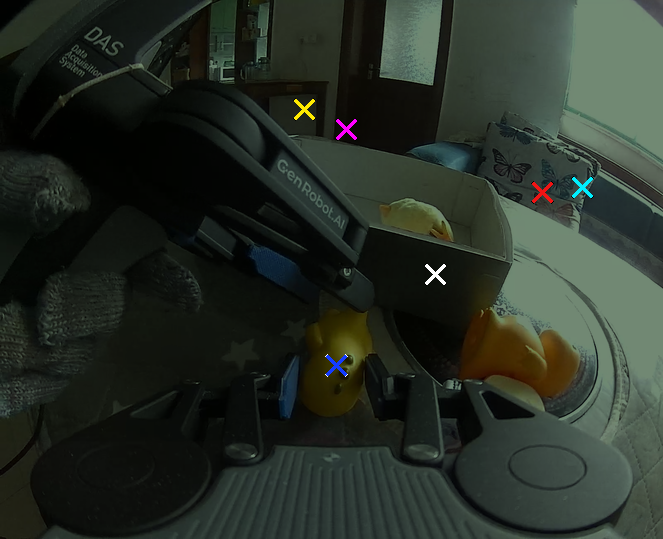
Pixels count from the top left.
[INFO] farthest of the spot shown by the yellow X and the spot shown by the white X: the spot shown by the yellow X
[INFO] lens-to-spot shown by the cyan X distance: 1093 mm
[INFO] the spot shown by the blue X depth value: 131 mm
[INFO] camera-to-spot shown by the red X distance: 1196 mm
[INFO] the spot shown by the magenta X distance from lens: 2243 mm
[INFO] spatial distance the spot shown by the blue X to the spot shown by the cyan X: 1657 mm
